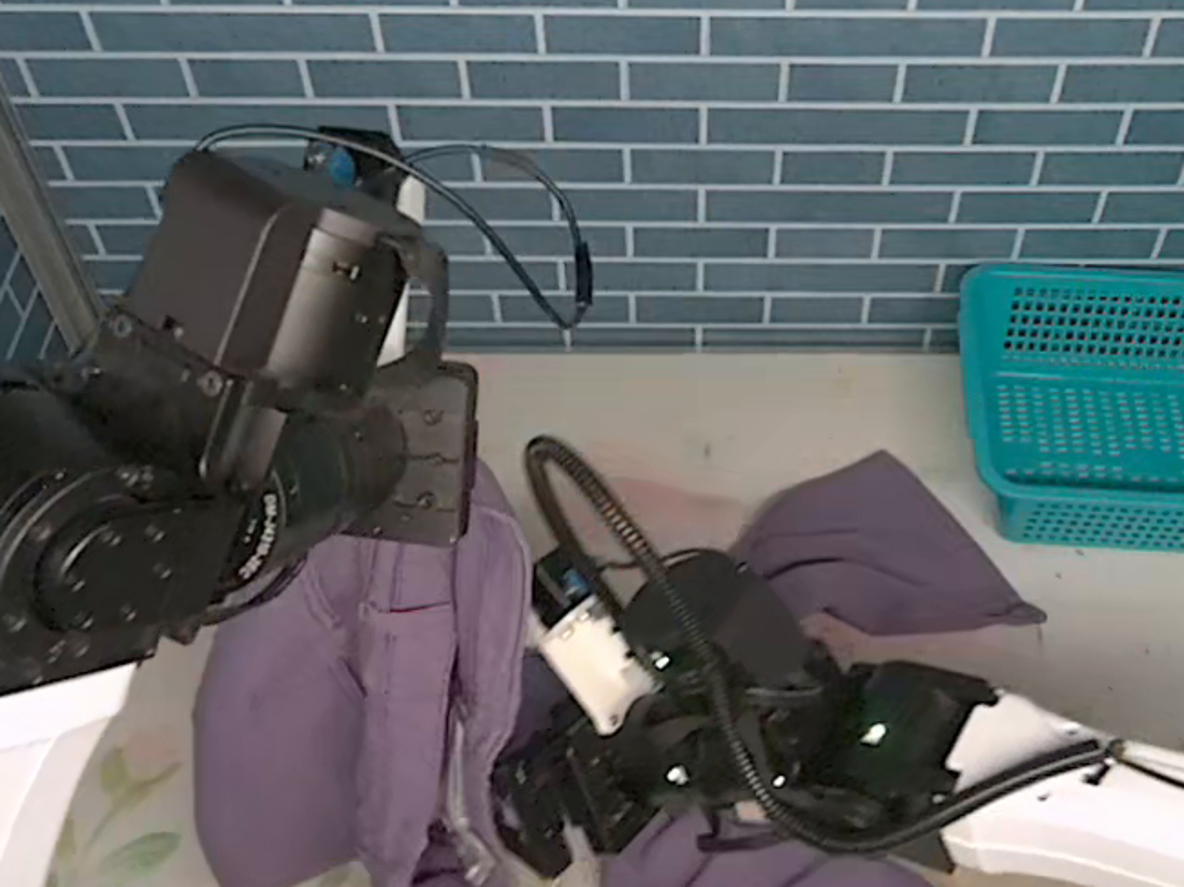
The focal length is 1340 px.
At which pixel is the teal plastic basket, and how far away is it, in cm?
(1110, 412), 118.9 cm
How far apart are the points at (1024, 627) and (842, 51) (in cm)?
46.3
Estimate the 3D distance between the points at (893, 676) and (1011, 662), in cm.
45.0
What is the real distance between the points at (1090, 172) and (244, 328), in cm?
90.4
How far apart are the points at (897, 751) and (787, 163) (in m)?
0.66
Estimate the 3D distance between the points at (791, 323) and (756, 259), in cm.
7.9
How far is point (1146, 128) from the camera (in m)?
1.08
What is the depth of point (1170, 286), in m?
1.17
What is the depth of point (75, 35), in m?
1.02
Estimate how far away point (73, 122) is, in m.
1.07
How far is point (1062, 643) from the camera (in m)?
1.04
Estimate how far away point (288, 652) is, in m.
0.69
